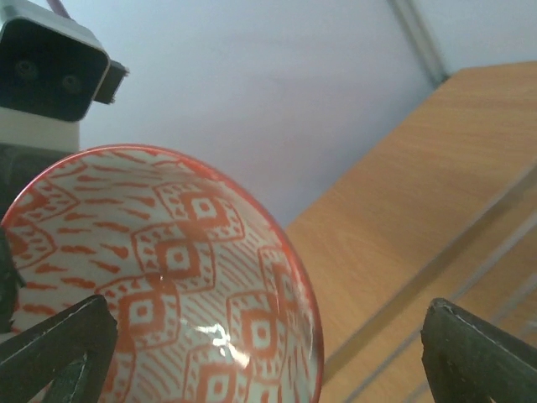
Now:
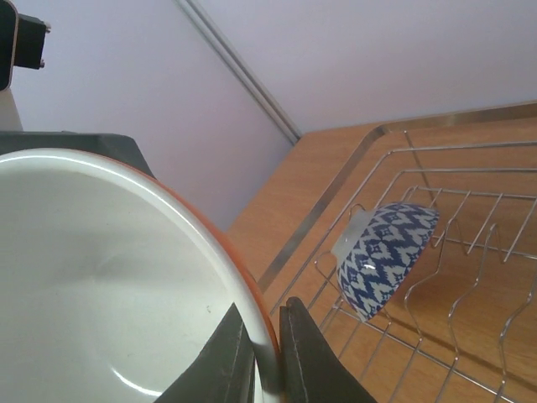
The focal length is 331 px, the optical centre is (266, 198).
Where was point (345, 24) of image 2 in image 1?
out of view
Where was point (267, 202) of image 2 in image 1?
[394, 157]
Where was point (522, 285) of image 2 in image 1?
out of view
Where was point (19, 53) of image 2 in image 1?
moved
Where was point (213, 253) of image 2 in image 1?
moved
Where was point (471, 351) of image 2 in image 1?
out of view
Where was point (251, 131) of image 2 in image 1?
[383, 60]
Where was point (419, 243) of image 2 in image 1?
out of view
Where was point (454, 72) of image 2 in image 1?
out of view
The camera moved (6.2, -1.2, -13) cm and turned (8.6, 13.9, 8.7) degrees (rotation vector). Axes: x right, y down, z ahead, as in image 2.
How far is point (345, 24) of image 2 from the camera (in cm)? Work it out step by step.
Same point in image 1: out of view, so can't triangulate
Depth ≈ 48.4 cm
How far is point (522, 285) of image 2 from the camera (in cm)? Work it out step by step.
Same point in image 1: out of view, so can't triangulate
Depth ≈ 27.0 cm
